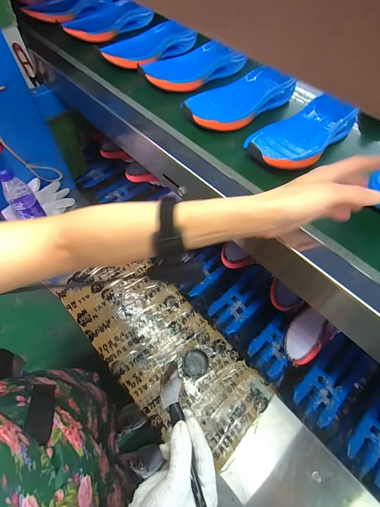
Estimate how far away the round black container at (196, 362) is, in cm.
61.4
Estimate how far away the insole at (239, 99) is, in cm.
48.3
